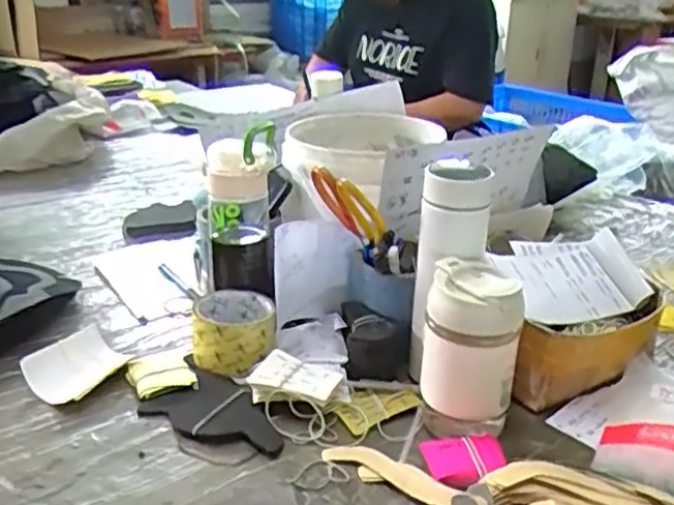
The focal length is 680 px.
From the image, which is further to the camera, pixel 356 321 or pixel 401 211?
pixel 401 211

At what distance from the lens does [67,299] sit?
0.812 m

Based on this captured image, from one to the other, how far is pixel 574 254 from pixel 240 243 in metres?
0.374

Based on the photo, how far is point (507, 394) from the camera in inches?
23.71

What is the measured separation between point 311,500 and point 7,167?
43.14 inches

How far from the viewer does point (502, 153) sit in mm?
856

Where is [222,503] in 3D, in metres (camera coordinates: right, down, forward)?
(-0.090, 0.197, 0.536)

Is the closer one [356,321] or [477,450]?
[477,450]

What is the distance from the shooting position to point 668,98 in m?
2.382

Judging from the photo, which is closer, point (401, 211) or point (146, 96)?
point (401, 211)

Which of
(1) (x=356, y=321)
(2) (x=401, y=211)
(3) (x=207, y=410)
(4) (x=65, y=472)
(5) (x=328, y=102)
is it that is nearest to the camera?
(4) (x=65, y=472)

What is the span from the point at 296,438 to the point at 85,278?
43.4 cm

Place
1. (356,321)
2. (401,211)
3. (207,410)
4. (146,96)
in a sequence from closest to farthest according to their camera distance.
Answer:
1. (207,410)
2. (356,321)
3. (401,211)
4. (146,96)

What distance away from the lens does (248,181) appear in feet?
2.342

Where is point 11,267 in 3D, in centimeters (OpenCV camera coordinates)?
(-42.1, 1.9, 88.4)

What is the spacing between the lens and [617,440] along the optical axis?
0.608 metres

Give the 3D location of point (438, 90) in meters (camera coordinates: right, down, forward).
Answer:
(0.215, -0.341, 1.440)

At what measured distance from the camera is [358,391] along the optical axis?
26.54 inches

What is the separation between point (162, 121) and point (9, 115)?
327 millimetres

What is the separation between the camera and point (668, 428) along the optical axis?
0.588 metres

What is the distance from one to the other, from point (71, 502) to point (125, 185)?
806 mm

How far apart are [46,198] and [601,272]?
0.927 m

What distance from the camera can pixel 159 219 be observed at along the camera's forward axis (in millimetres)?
1123
